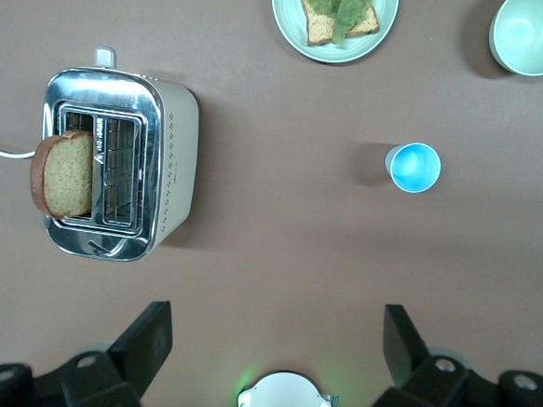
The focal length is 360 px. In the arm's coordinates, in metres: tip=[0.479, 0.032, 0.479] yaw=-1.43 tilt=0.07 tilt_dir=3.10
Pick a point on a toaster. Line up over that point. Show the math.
Toaster: pixel (142, 118)
Where the gripper would land: (298, 179)
Error right in the picture ~ -0.189 m
Error up in the picture ~ 0.105 m
Picture right, in the arm's axes = (cos(yaw), sin(yaw)) = (cos(-1.43), sin(-1.43)) = (0.140, -0.990)
Picture up, in the arm's axes = (-sin(yaw), cos(yaw)) = (0.990, 0.140)
Move = error right * picture right + error up * picture up = -0.189 * (0.140, -0.990) + 0.105 * (0.990, 0.140) = (0.077, 0.202) m
Target = tip + move = (0.479, 0.032) + (0.077, 0.202) = (0.556, 0.234) m
Length of the move = sqrt(0.077**2 + 0.202**2) = 0.216 m
Lined up before the move (within 0.02 m)? 0.216 >= 0.02, so no
